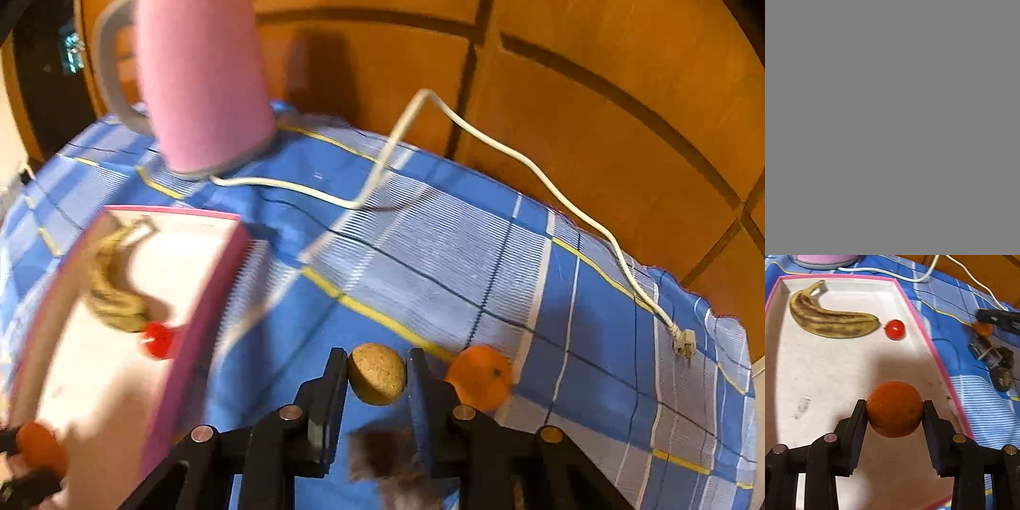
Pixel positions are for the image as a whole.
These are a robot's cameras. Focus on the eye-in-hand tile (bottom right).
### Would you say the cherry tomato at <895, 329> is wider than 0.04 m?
No

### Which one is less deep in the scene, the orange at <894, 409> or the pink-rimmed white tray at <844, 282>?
orange

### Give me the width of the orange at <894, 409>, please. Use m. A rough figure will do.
0.04

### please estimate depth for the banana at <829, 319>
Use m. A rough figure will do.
0.18

